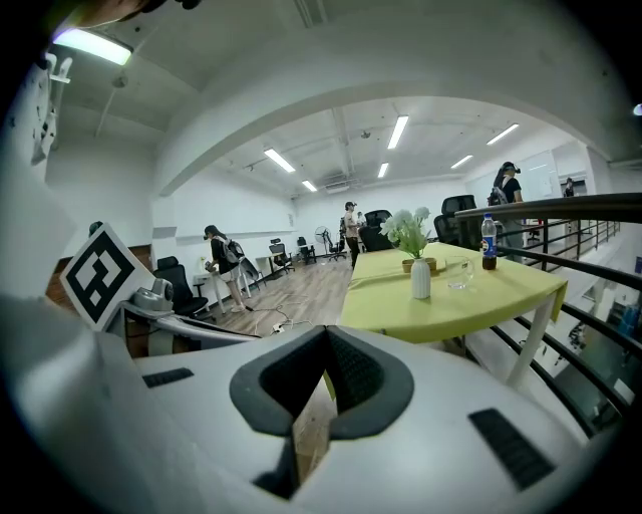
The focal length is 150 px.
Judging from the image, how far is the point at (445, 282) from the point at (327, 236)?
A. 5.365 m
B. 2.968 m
A

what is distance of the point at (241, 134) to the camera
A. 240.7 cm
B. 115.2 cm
B

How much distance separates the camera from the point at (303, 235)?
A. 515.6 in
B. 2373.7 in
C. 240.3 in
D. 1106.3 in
C

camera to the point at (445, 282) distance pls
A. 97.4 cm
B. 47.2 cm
B

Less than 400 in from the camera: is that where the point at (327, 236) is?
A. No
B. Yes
B

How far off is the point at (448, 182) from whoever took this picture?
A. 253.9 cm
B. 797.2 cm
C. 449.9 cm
C

